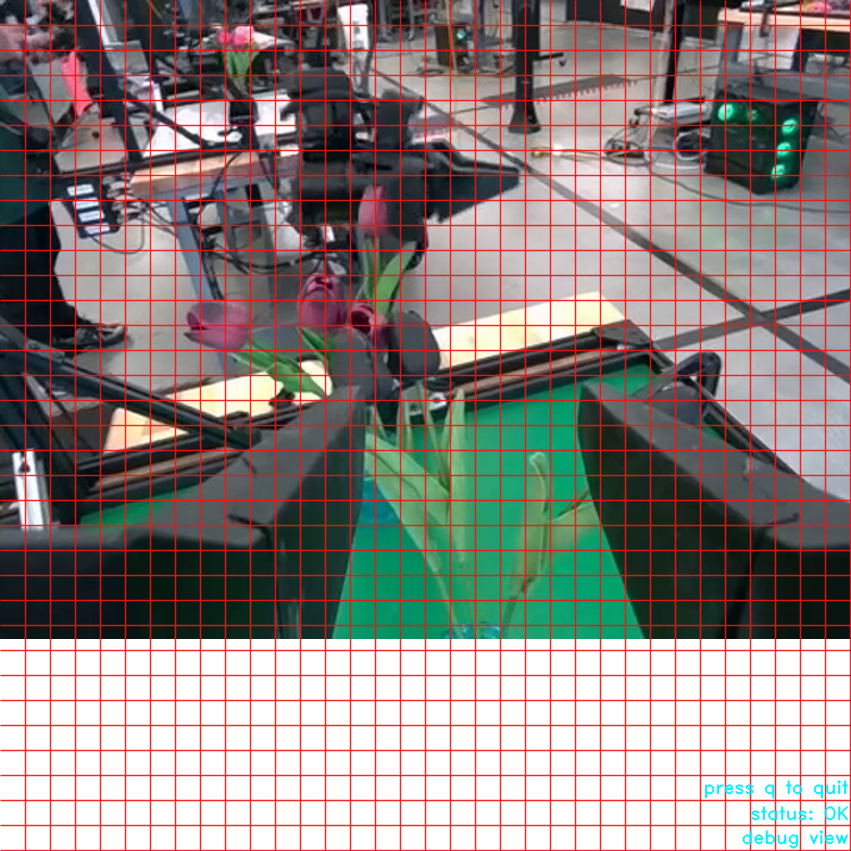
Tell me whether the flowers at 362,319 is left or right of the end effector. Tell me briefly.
Pretty sure it's left.
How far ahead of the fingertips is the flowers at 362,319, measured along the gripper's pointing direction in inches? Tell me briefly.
Approx. 9.8 inches.
